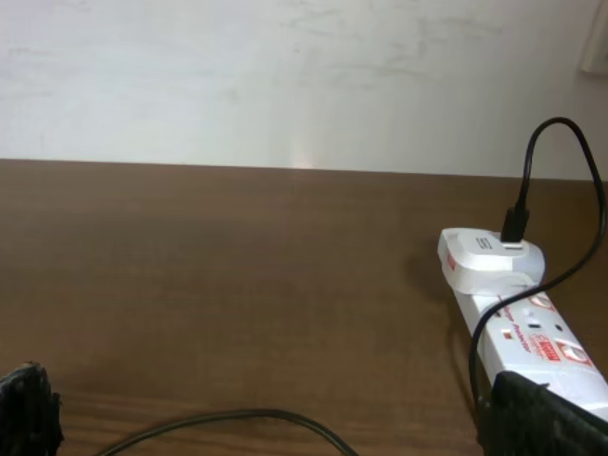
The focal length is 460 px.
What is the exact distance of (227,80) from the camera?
565 mm

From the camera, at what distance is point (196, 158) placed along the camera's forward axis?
0.616m

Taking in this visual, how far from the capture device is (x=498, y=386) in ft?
0.311

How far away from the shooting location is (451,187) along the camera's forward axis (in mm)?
601

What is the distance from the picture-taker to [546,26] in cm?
53.8

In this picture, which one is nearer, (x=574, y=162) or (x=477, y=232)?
(x=477, y=232)

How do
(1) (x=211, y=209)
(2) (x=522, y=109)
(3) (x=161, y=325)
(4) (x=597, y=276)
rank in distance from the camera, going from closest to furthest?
(3) (x=161, y=325) → (4) (x=597, y=276) → (1) (x=211, y=209) → (2) (x=522, y=109)

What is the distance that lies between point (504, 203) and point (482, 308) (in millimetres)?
257

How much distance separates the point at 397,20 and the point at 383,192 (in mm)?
201

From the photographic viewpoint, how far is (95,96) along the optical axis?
0.572 metres

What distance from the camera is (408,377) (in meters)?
0.322

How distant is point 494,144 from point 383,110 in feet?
0.506

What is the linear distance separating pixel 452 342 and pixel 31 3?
1.922 ft

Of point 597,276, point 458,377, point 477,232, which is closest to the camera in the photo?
point 458,377

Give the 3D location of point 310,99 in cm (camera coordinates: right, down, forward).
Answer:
(0.7, -16.3, 57.7)

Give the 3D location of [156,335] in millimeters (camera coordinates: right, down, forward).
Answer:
(-112, 82, 340)

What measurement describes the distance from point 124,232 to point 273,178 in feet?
0.692

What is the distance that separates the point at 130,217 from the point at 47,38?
0.258 m

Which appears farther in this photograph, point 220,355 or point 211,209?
point 211,209

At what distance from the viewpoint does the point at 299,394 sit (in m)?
0.303

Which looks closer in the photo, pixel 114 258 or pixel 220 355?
pixel 220 355

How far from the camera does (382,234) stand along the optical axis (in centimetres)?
48.9

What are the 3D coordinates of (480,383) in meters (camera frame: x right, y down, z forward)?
(0.121, 0.107, 0.323)
